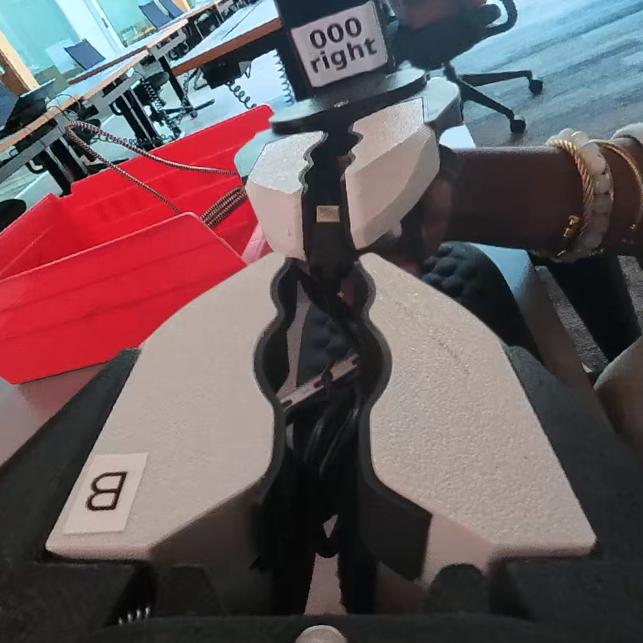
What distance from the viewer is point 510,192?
0.923 feet

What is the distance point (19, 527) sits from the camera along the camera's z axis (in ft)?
0.220

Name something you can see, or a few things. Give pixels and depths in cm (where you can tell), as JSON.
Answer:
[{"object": "black cord", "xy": [321, 452]}, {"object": "short metal-tipped plug", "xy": [326, 215], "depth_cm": 14.5}, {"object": "braided cable", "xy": [223, 205]}, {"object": "red bin", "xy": [80, 282], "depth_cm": 37.5}]

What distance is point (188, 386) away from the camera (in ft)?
0.284

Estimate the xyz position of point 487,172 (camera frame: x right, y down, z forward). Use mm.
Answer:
(90, -82, 280)

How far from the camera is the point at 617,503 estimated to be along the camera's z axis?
0.224 feet

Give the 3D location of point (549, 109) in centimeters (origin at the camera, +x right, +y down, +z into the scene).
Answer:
(92.0, -85.8, 206.6)

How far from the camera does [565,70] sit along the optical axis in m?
2.295

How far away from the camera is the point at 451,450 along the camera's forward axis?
2.98 inches

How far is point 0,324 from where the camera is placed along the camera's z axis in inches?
16.45

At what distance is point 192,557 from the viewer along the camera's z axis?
0.065 meters

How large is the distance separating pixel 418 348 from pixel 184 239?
0.273 m
